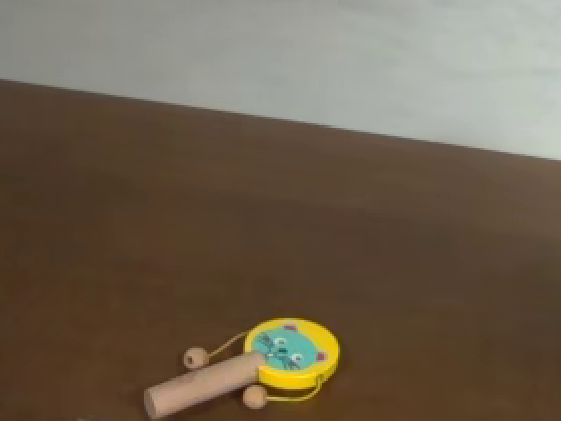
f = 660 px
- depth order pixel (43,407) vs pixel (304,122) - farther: pixel (304,122)
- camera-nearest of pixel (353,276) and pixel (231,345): pixel (231,345)
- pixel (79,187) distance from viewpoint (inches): 20.3
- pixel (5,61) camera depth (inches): 27.2
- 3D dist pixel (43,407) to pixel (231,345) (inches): 3.7
